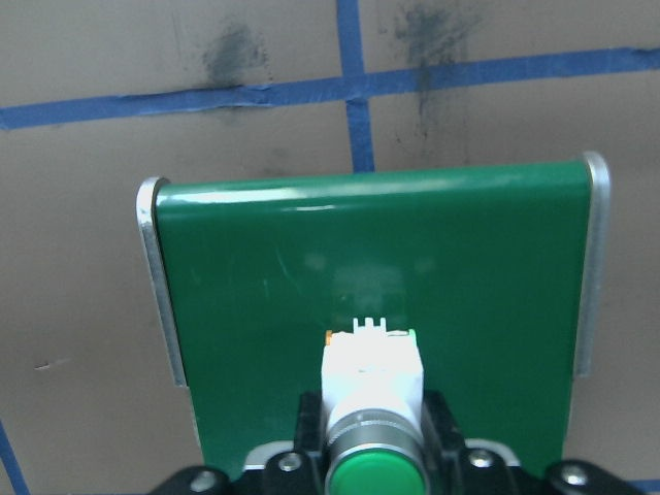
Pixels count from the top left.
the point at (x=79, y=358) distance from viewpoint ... 0.27 m
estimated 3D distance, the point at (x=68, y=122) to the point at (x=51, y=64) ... 0.03 m
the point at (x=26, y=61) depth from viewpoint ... 0.22 m
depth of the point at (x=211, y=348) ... 0.19 m
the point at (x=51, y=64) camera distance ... 0.22 m
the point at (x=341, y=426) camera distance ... 0.14 m
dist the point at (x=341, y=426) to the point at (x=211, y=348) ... 0.07 m
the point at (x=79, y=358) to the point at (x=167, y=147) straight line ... 0.14 m
